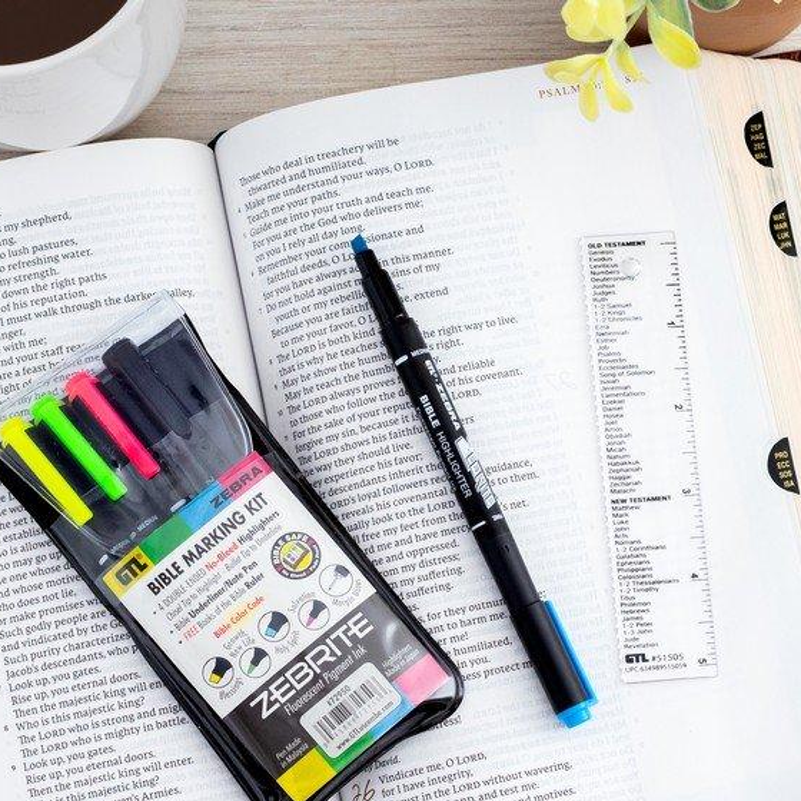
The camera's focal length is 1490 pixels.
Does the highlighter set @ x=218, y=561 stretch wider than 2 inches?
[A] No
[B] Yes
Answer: [B] Yes
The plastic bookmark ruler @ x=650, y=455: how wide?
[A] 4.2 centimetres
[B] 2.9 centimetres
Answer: [B] 2.9 centimetres
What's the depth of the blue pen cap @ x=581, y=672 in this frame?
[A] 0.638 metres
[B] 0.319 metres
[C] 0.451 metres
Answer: [C] 0.451 metres
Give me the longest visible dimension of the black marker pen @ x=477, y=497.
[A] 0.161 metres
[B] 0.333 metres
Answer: [A] 0.161 metres
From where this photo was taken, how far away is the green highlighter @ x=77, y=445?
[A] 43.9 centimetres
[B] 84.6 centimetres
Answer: [A] 43.9 centimetres
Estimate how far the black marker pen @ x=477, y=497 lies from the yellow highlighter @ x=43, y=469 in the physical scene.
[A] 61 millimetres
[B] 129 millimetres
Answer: [B] 129 millimetres
